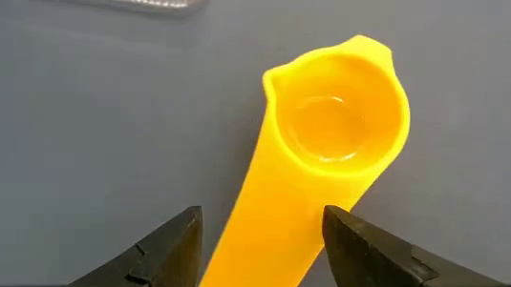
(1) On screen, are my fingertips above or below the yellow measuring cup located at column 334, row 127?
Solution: The fingertips appear below the yellow measuring cup located at column 334, row 127 in the camera image.
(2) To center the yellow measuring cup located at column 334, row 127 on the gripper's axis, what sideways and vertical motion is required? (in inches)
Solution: The gripper should go 1.1 inches to the right and 1.1 inches up.
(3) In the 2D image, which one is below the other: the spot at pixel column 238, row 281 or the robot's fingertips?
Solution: The spot at pixel column 238, row 281 appears below the robot's fingertips in the 2D image.
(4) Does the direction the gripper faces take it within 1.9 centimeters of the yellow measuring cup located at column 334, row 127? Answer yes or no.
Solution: no
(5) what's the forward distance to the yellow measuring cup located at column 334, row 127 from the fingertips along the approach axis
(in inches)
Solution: 1.1 inches along the approach axis.
